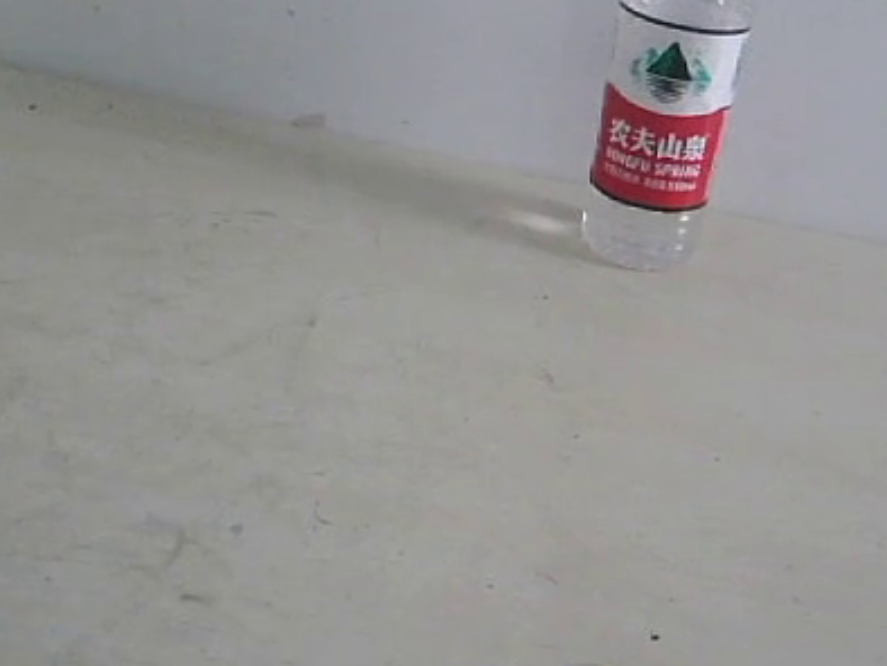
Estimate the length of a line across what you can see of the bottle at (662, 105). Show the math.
Actual size ≈ 5.9 cm
Edges: (606, 95), (725, 118)
Apparent size = √((725 − 606)² + (118 − 95)²) = 121 px
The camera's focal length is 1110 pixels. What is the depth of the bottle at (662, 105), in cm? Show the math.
Distance = focal length × actual size ÷ apparent size = 1110 × 5.9 ÷ 121 = 54.1 cm
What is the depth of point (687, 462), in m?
0.45
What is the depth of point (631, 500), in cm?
42.8
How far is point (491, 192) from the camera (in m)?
0.64
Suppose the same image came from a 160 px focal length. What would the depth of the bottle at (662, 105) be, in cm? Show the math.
Distance = focal length × actual size ÷ apparent size = 160 × 5.9 ÷ 121 = 7.8 cm
